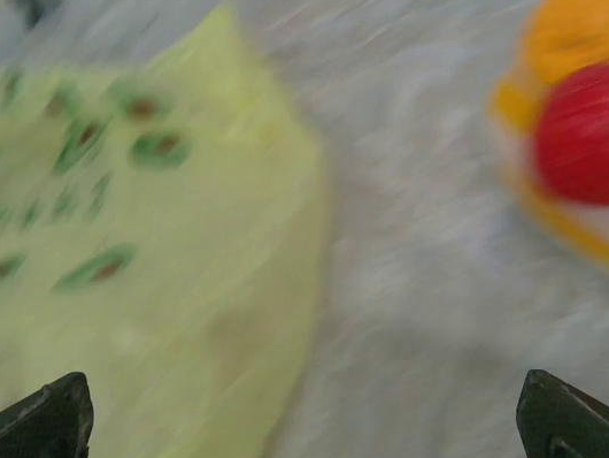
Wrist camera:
To slide the red apple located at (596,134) away from the centre of the photo, which side of it should you push on, right or left?
left

In a horizontally flipped print of this photo, which half, left or right, should you tell a friend to check for the part of the plastic bag located at (126,220)?
right

In an unaltered print of this photo, which half, left or right, should you tell a friend to check for the red apple?
right

